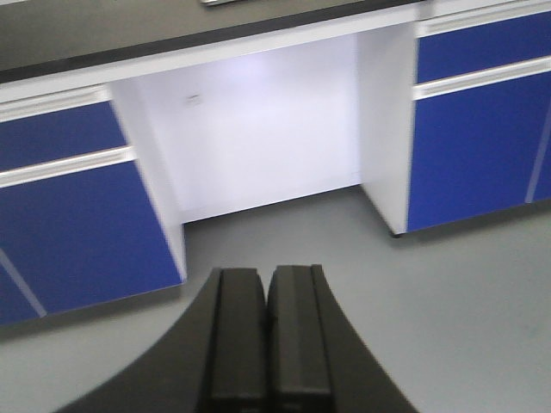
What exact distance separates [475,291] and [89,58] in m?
1.083

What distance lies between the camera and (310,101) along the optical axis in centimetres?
131.1

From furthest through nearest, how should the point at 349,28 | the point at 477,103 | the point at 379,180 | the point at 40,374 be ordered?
the point at 379,180 → the point at 40,374 → the point at 477,103 → the point at 349,28

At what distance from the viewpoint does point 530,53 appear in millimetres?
984

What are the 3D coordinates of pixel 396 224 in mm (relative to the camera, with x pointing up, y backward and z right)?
(-112, -1296, 395)

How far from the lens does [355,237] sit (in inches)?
53.46

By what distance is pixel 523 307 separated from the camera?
109.0 centimetres

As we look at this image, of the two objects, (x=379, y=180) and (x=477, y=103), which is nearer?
(x=477, y=103)

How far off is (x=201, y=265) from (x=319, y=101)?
2.089 feet

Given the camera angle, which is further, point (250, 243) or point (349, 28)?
point (250, 243)

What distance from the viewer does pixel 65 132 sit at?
0.871 metres

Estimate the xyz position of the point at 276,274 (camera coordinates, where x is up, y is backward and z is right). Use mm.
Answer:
(-22, -110, 3)

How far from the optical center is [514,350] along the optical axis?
1003mm

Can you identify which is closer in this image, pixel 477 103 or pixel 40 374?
pixel 477 103

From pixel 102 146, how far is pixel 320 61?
670 mm

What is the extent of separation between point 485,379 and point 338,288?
405 millimetres

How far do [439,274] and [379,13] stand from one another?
73.9cm

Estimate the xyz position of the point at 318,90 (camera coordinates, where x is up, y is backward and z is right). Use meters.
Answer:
(0.297, -1.294, 0.157)

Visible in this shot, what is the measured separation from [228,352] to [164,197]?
1131 mm

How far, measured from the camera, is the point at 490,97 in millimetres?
1029

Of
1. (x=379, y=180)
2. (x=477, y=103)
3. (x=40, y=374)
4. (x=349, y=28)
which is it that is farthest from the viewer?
(x=379, y=180)

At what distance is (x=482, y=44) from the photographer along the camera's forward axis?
3.102ft

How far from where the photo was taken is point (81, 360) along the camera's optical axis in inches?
44.52
